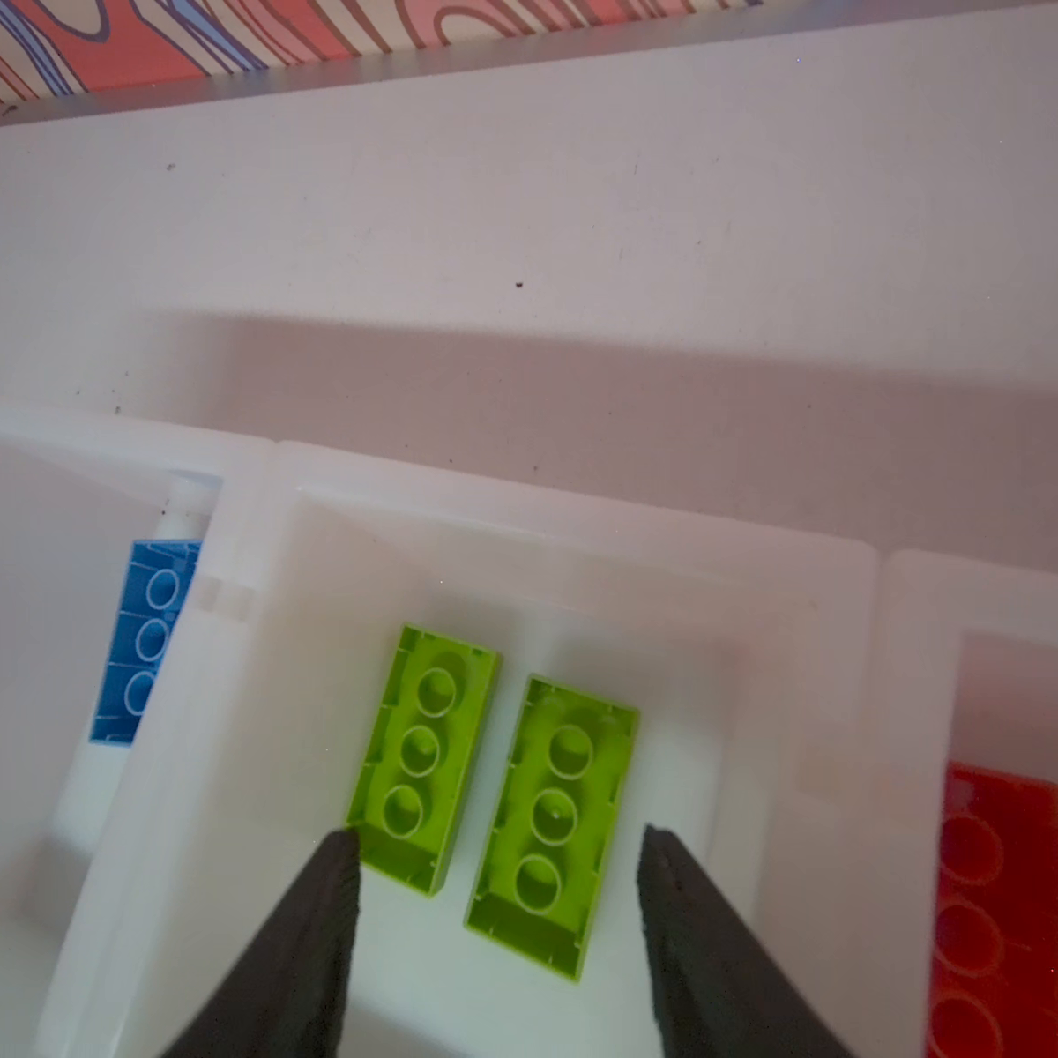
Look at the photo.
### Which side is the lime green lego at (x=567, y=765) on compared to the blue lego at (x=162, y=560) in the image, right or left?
Right

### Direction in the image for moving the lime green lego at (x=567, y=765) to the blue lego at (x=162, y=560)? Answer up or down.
Up

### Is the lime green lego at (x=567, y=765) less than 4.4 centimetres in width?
Yes

